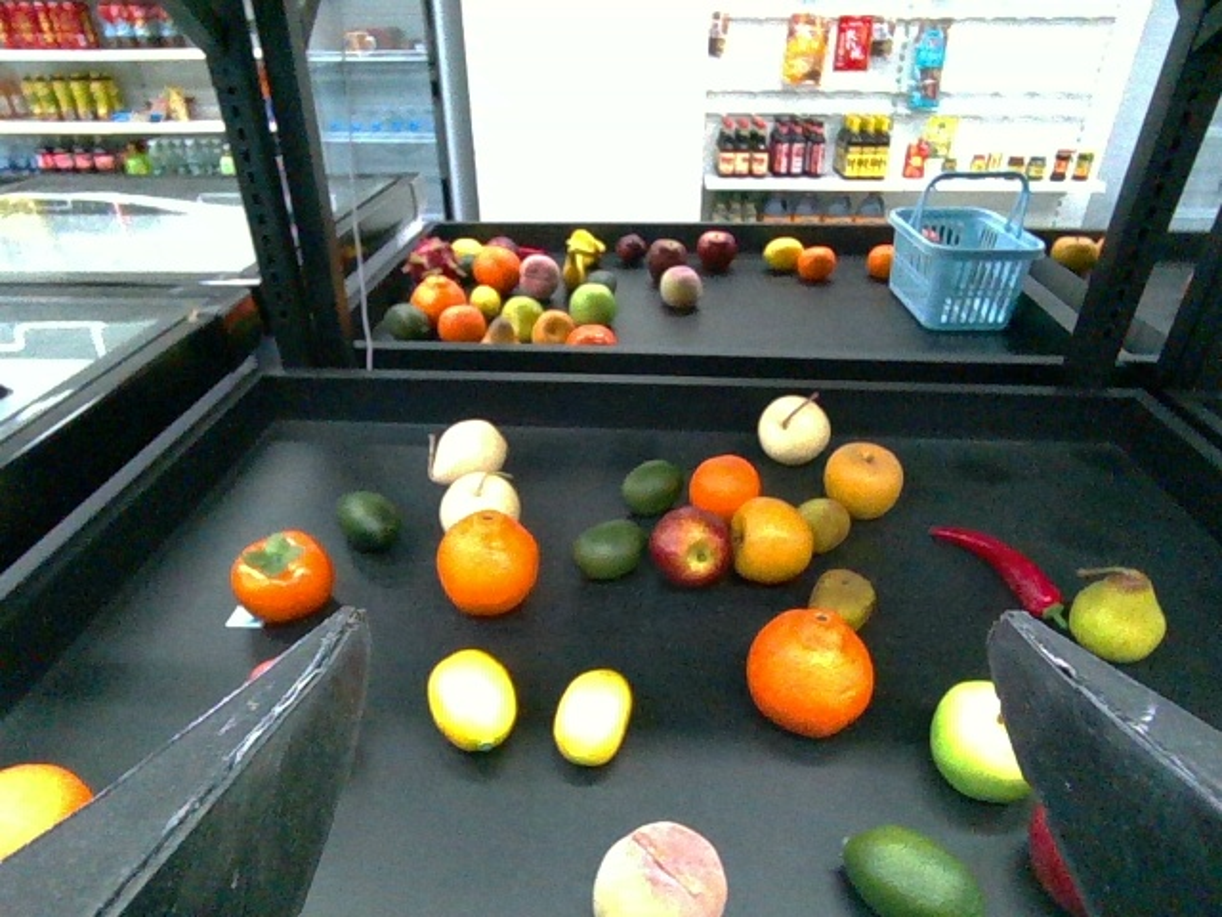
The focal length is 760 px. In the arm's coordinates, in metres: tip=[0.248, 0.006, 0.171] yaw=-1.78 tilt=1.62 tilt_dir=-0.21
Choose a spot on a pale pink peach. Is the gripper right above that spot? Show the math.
Pale pink peach: at (659, 872)
Going straight down, the gripper lands: below the picture
Error right in the picture ≈ 0.010 m
Error up in the picture ≈ 0.223 m
Picture right, in the arm's axes = (cos(yaw), sin(yaw)) = (cos(-1.78), sin(-1.78)) = (-0.208, -0.978)
Picture up, in the arm's axes = (-sin(yaw), cos(yaw)) = (0.978, -0.208)
Move = error right · picture right + error up · picture up = 0.010 · (-0.208, -0.978) + 0.223 · (0.978, -0.208) = (0.216, -0.056) m
New position = tip + move = (0.248, 0.006) + (0.216, -0.056) = (0.464, -0.050) m
Distance to move = √(0.216² + (-0.056)²) = 0.223 m
Lined up (within 0.02 m)? 0.223 ≥ 0.02, so no
